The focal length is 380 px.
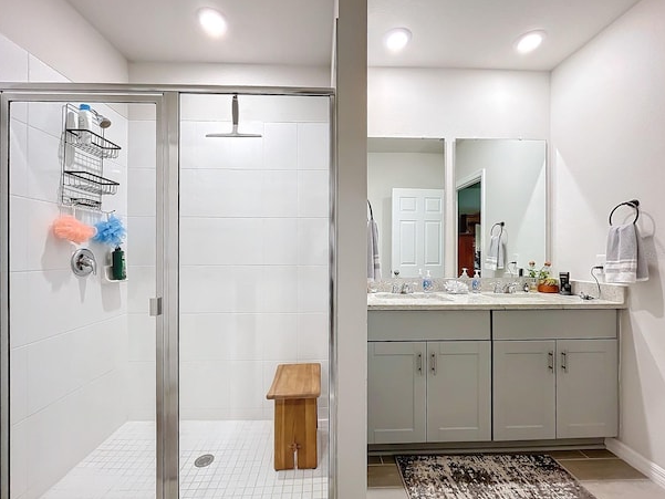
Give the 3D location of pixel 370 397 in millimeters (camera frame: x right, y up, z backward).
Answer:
(217, -854, -2180)

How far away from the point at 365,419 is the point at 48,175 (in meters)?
1.79

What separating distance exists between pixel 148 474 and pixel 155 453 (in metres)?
0.10

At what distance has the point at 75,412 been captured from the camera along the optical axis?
1727 millimetres

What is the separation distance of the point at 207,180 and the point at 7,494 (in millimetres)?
1615

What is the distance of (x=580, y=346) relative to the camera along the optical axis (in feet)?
7.36

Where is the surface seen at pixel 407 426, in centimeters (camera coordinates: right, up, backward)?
(43, -102, -218)

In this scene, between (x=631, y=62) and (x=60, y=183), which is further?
(x=631, y=62)

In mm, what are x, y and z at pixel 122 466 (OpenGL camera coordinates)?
(-946, -977, -1701)

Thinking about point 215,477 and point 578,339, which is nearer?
point 215,477

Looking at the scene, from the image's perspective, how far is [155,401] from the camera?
5.59 ft

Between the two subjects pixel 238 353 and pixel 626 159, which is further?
pixel 626 159

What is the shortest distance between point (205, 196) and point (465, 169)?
6.35 feet

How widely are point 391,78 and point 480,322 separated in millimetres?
1828

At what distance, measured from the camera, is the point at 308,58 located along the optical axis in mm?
2660

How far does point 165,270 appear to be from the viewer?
5.59 feet

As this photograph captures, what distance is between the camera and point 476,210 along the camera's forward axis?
282cm

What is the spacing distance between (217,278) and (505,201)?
86.1 inches

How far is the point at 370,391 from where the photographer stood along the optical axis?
218 cm

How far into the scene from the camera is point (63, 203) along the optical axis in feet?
5.71

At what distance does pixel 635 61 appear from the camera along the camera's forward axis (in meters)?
2.16
